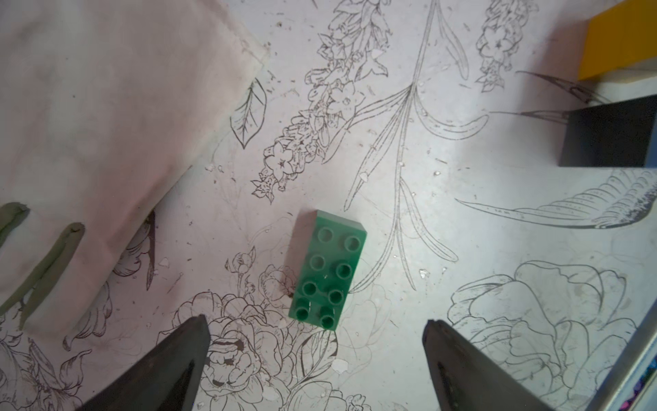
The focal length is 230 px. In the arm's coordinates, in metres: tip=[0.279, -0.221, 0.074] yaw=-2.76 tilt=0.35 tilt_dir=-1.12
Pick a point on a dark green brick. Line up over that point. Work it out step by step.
Dark green brick: at (329, 271)
Spot straight below the gripper: (320, 282)
Error right in the picture ≈ 0.006 m
Error up in the picture ≈ 0.006 m
Picture right, in the arm's axes = (cos(yaw), sin(yaw)) = (cos(-2.76), sin(-2.76)) = (-0.928, -0.372)
Picture up, in the arm's axes = (-sin(yaw), cos(yaw)) = (0.372, -0.928)
Move = error right × picture right + error up × picture up = 0.006 × (-0.928, -0.372) + 0.006 × (0.372, -0.928) = (-0.003, -0.008) m
New position = tip + move = (0.279, -0.221) + (-0.003, -0.008) = (0.276, -0.229) m
Length of the move = √((-0.003)² + (-0.008)²) = 0.009 m
Lined up before moving (within 0.02 m)? 0.009 < 0.02, so yes
